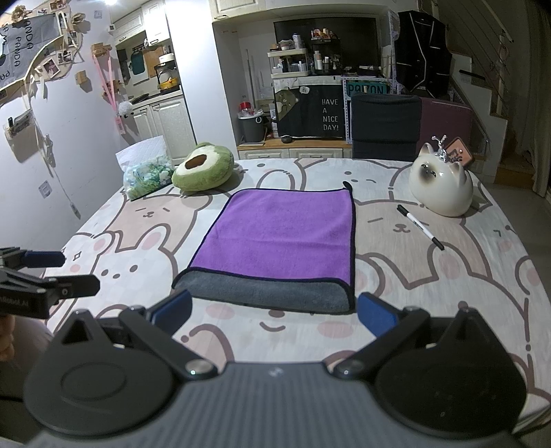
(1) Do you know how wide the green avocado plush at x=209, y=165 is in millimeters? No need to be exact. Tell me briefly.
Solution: I'd say 164 mm.
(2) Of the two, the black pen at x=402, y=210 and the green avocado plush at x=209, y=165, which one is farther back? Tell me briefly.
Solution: The green avocado plush is the more distant one.
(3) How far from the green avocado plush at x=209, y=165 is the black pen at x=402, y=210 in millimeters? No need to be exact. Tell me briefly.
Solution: Close to 473 mm.
